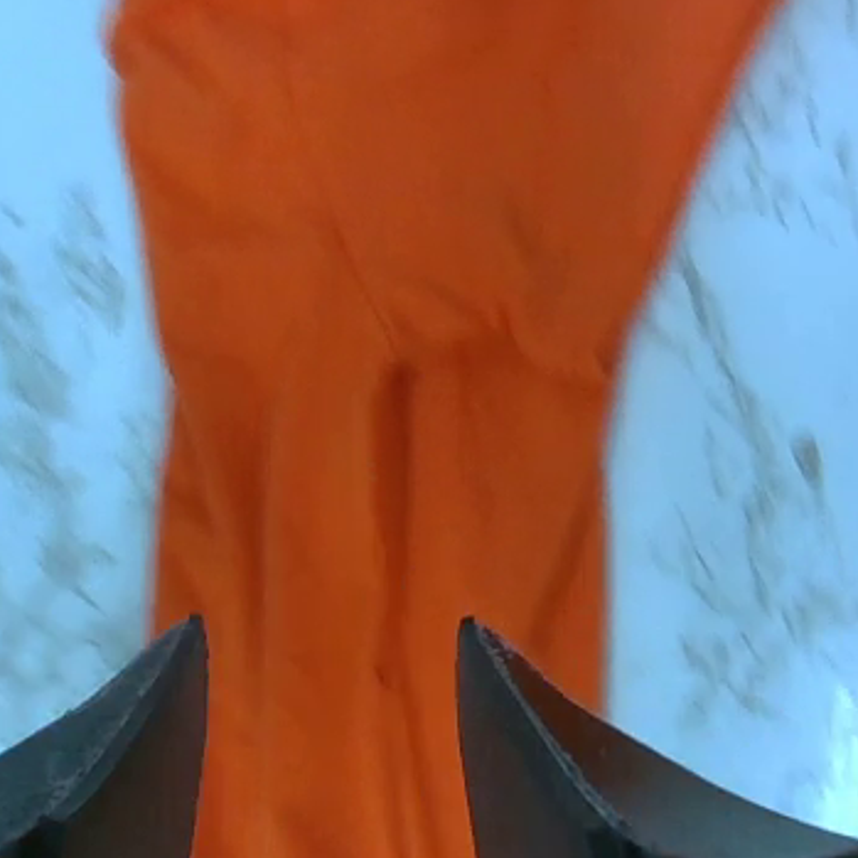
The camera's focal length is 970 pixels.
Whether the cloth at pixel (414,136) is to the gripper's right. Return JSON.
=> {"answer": true}
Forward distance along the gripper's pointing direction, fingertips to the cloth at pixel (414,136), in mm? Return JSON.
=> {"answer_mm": 220}
